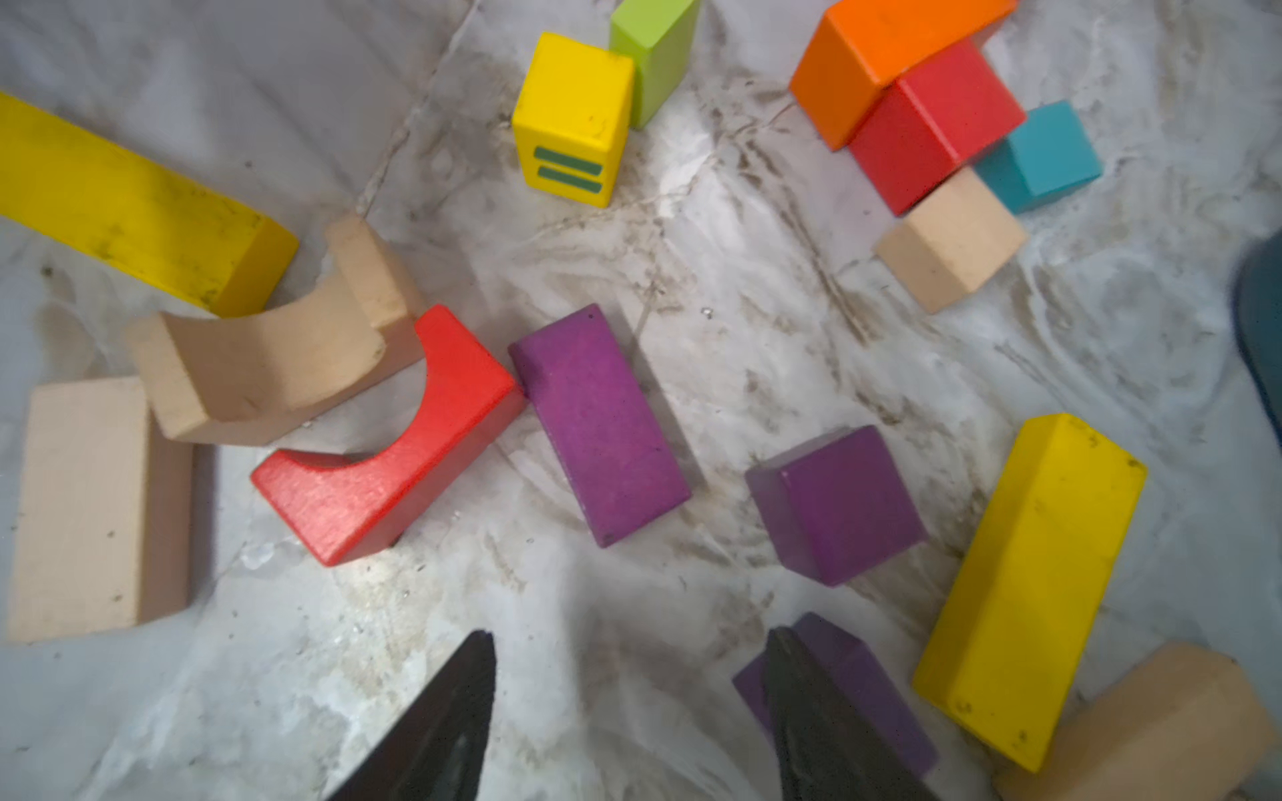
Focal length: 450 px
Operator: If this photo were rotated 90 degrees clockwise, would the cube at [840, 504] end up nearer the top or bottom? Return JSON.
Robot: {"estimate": "bottom"}
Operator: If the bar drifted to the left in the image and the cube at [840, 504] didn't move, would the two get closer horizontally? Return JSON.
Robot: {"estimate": "no"}
